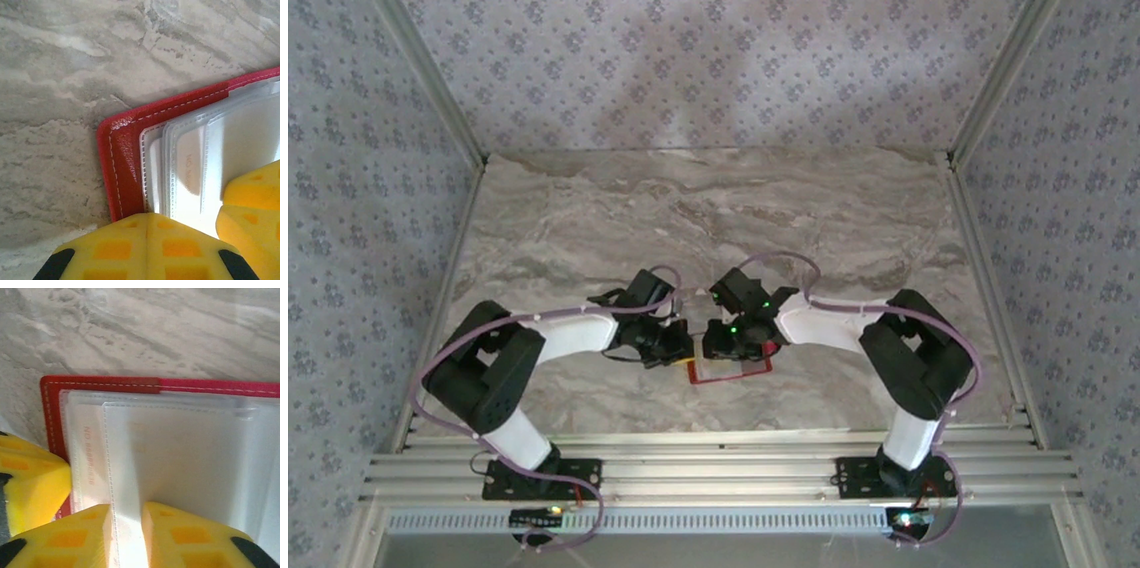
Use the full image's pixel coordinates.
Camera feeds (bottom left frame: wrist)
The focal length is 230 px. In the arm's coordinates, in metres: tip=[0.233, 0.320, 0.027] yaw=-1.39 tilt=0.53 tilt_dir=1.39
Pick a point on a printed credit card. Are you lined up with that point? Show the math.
Printed credit card: pixel (89, 455)
Spot straight below the gripper: (134, 508)
Gap right in the picture ≈ -0.023 m
Gap up in the picture ≈ 0.019 m
Picture right, in the arm's axes = (cos(yaw), sin(yaw)) = (cos(-1.39), sin(-1.39)) = (0.180, -0.984)
Picture up, in the arm's axes = (-sin(yaw), cos(yaw)) = (0.984, 0.180)
Move = gap right * picture right + gap up * picture up = -0.023 * (0.180, -0.984) + 0.019 * (0.984, 0.180) = (0.015, 0.026) m
New position = tip + move = (0.233, 0.320) + (0.015, 0.026) = (0.248, 0.346) m
Length of the move = sqrt(0.015^2 + 0.026^2) = 0.030 m
Lined up (within 0.02 m)? 0.030 >= 0.02, so no
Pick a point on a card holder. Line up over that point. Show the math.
Card holder: pixel (102, 383)
Spot straight below the gripper: (134, 508)
Gap right in the picture ≈ -0.016 m
Gap up in the picture ≈ 0.051 m
Picture right, in the arm's axes = (cos(yaw), sin(yaw)) = (cos(-1.39), sin(-1.39)) = (0.180, -0.984)
Picture up, in the arm's axes = (-sin(yaw), cos(yaw)) = (0.984, 0.180)
Move = gap right * picture right + gap up * picture up = -0.016 * (0.180, -0.984) + 0.051 * (0.984, 0.180) = (0.047, 0.025) m
New position = tip + move = (0.233, 0.320) + (0.047, 0.025) = (0.280, 0.345) m
Length of the move = sqrt(0.047^2 + 0.025^2) = 0.053 m
Lined up before the move (within 0.02 m)? 0.053 >= 0.02, so no
